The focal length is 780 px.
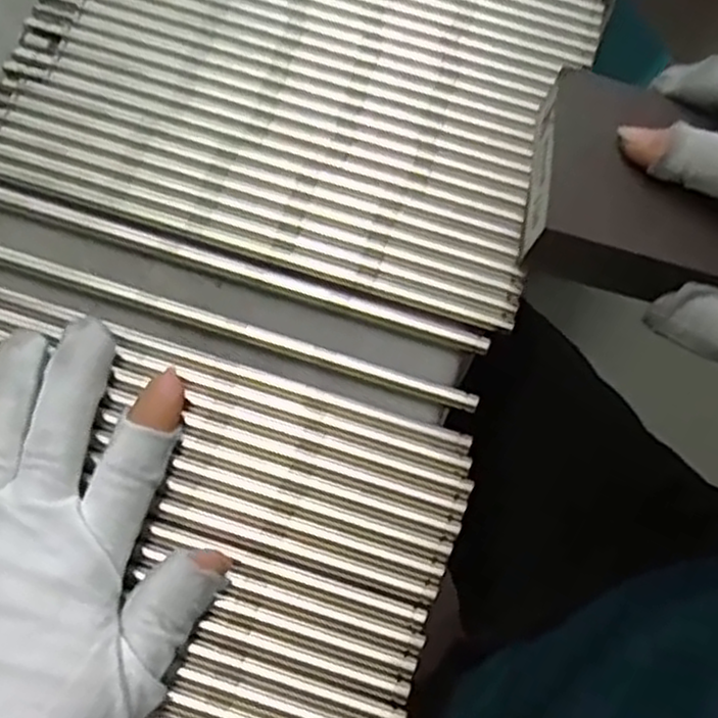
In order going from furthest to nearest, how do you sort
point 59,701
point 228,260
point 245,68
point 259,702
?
point 245,68, point 228,260, point 259,702, point 59,701

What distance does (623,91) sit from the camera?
0.279 metres

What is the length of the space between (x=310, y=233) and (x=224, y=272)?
0.037 m

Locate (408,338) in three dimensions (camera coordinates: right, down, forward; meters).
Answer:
(0.019, -0.008, 0.301)

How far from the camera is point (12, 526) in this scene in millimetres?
238

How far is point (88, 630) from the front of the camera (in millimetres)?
223

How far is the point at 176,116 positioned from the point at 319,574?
0.197 metres

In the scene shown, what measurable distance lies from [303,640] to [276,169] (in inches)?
7.27

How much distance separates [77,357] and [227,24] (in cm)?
17.1

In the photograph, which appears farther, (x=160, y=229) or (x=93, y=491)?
(x=160, y=229)

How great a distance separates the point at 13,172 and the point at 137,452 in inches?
5.48

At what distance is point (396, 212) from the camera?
1.039 feet

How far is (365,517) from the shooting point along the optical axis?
27.1cm

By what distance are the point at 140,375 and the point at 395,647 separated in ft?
0.434

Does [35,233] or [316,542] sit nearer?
[316,542]

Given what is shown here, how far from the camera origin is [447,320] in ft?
0.991

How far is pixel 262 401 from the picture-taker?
0.931 feet

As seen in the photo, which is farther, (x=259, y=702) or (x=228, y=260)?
(x=228, y=260)

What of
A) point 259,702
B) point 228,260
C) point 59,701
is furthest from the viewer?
point 228,260

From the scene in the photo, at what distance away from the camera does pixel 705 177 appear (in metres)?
0.249

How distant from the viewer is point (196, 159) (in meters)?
0.323

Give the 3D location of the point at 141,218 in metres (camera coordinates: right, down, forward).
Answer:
(-0.086, -0.056, 0.312)

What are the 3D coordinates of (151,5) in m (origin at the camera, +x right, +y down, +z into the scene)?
(-0.092, -0.155, 0.353)
